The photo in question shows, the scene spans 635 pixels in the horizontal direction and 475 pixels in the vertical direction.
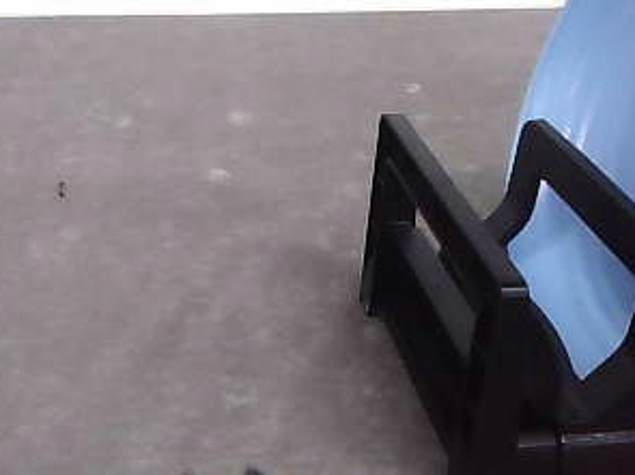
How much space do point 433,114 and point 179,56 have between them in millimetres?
176

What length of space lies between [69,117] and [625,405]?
0.354 m

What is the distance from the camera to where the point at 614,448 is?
0.957 feet

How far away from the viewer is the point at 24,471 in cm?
29.3

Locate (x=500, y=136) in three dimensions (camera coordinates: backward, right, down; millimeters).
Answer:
(-540, 97, -54)

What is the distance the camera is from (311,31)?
686 millimetres

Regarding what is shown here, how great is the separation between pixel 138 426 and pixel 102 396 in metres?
0.021

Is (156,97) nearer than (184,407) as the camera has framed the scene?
No

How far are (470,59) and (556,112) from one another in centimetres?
26.5

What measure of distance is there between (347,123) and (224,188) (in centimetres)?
10.6

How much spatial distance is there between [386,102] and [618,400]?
314 mm

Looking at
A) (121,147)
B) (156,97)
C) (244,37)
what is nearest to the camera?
(121,147)

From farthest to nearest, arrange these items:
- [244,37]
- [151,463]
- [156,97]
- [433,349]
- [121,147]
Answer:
1. [244,37]
2. [156,97]
3. [121,147]
4. [433,349]
5. [151,463]

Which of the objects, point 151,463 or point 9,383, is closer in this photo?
point 151,463

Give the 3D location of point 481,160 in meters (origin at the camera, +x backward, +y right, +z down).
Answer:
(-0.511, 0.083, -0.039)

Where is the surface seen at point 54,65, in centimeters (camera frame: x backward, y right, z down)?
(-60.7, -16.5, -10.9)

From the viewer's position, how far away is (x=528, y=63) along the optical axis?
0.641 m

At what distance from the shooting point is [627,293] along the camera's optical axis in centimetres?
33.4

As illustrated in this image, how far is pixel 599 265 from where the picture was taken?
13.88 inches

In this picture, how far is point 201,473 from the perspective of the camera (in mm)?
298

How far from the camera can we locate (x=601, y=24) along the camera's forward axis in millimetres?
389

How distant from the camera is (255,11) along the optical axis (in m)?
0.723

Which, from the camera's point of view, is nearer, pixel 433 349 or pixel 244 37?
pixel 433 349
